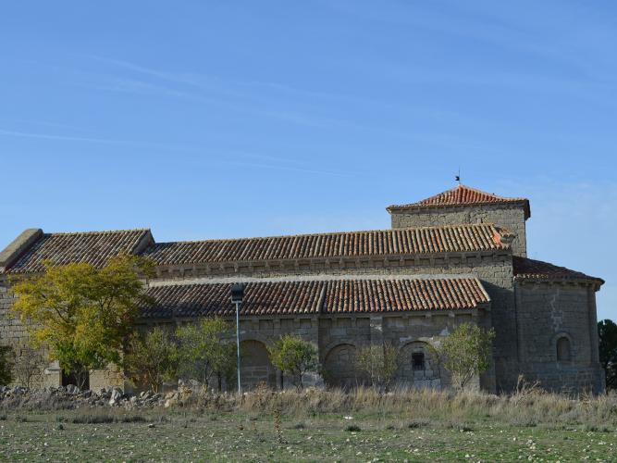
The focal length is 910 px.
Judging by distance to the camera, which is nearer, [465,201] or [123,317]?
[123,317]

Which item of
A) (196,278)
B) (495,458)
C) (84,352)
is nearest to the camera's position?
(495,458)

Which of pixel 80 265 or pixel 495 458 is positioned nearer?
pixel 495 458

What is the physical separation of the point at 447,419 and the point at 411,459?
812cm

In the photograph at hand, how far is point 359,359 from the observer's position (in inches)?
1304

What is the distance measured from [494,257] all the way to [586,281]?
3.72 m

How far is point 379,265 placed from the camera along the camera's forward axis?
36605mm

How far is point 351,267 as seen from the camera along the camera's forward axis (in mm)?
36715

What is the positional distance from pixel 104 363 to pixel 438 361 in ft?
40.5

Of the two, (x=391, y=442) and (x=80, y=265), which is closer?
(x=391, y=442)

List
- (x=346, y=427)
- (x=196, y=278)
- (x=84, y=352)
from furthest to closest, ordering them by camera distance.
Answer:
(x=196, y=278) > (x=84, y=352) > (x=346, y=427)

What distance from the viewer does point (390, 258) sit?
36.4 m

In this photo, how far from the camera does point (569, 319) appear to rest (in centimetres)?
3533

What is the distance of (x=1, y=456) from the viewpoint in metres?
14.6

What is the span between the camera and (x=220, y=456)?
1468 cm

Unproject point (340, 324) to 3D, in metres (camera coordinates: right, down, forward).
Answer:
(1.21, 3.46, 33.89)

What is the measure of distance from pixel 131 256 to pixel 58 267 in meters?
2.82

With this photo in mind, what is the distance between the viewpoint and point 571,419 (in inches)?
866

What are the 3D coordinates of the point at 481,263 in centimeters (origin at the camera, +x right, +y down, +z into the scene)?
(679, 125, 3578)

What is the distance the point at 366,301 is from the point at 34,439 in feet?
60.3

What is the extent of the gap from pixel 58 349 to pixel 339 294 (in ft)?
35.3

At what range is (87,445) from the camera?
16368 mm

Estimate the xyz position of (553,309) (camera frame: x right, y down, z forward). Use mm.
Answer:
(9453, 3015, 35196)
